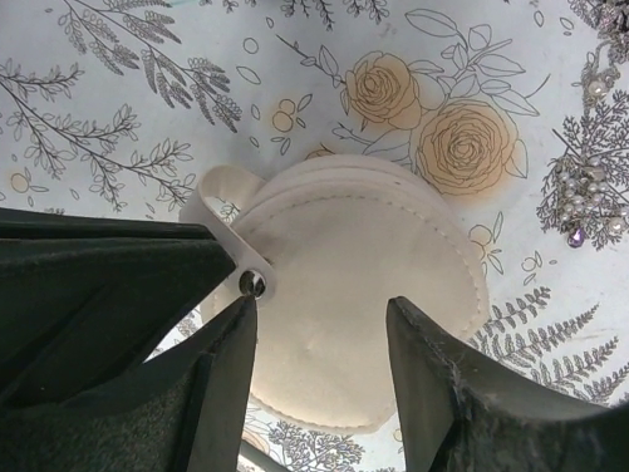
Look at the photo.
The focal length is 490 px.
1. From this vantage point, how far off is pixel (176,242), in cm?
14.4 centimetres
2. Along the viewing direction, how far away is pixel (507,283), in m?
0.211 metres
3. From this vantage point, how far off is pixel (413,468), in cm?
10.4 centimetres
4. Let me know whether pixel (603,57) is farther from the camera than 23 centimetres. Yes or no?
no
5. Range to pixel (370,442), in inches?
9.6 inches
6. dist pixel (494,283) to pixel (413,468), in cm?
12.5 centimetres
